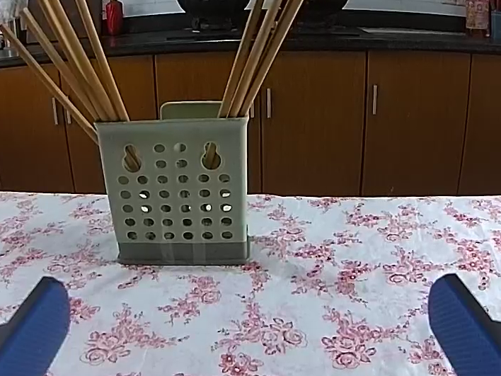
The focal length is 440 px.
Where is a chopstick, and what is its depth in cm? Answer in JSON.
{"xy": [226, 103], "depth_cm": 35.2}
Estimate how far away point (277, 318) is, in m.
0.330
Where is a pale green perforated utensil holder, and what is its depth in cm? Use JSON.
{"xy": [179, 212], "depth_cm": 38.8}
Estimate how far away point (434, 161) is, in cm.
158.8
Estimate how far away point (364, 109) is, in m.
1.532
